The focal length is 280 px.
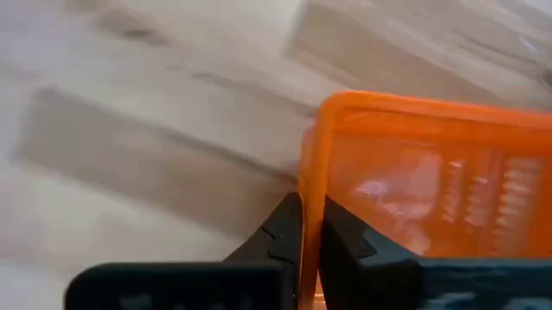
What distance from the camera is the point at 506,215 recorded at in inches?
6.45

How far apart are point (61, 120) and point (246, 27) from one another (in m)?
0.10

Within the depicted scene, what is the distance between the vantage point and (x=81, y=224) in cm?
14.3

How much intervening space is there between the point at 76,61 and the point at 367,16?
14.3 cm

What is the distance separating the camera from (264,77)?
14.2 cm

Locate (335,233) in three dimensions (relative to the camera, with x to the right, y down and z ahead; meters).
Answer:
(0.014, 0.020, 0.073)

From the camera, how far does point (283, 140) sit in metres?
0.15

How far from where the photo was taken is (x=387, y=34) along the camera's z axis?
5.77 inches

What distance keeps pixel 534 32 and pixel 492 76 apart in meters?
0.03

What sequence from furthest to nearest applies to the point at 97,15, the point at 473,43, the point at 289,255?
the point at 473,43
the point at 97,15
the point at 289,255

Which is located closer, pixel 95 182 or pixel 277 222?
pixel 277 222

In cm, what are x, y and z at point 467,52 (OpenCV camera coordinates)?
(10.2, -5.7, 15.4)

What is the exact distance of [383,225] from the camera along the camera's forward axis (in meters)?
0.15

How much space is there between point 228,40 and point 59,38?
76 millimetres

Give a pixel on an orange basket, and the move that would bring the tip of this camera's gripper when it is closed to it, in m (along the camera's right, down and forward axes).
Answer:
(430, 173), offset (0.071, -0.009, 0.046)

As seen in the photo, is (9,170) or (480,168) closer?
(9,170)

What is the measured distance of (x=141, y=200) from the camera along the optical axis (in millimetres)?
145

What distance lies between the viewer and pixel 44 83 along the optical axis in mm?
130
